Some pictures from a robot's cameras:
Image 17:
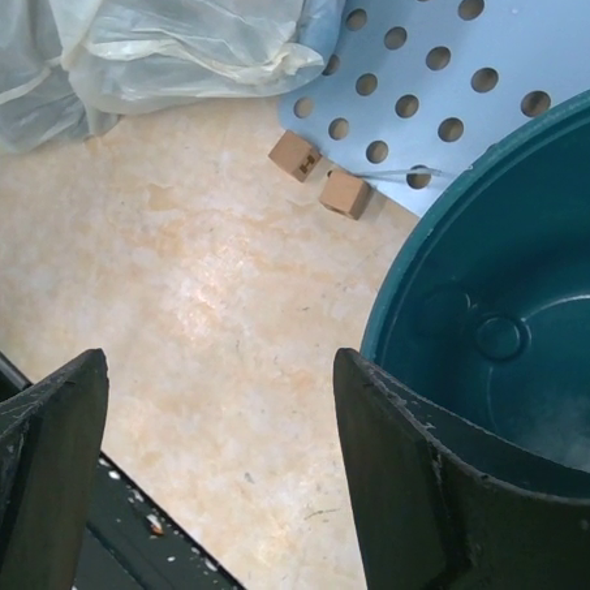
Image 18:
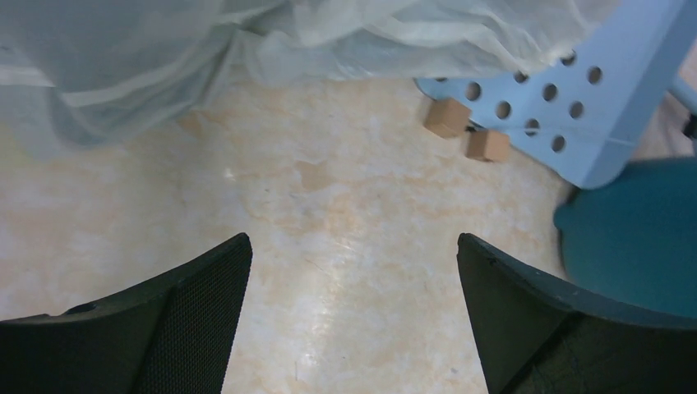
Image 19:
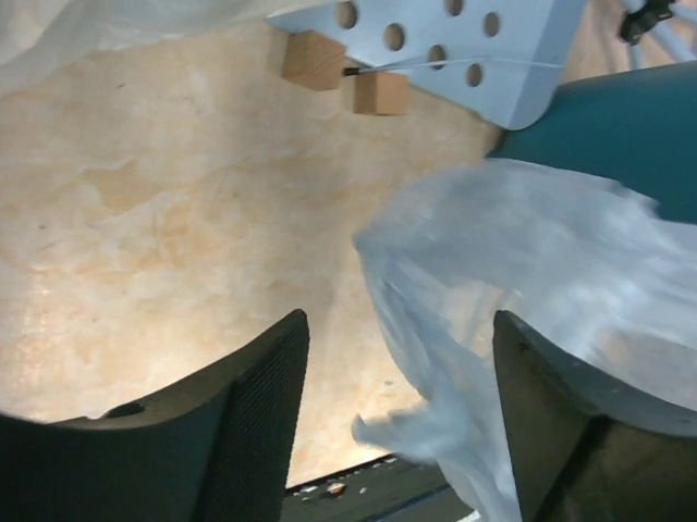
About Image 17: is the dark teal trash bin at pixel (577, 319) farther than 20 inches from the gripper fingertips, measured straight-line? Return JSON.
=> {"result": false}
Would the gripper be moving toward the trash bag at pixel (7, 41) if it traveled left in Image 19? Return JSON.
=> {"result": true}
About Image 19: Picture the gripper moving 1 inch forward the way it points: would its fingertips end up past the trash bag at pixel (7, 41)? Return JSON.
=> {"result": false}
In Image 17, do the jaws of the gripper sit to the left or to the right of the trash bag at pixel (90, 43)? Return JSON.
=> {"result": "right"}
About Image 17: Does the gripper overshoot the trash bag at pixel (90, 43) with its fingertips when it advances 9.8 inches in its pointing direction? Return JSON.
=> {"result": false}
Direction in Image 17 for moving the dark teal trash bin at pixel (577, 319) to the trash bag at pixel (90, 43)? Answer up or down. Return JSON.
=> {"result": "up"}
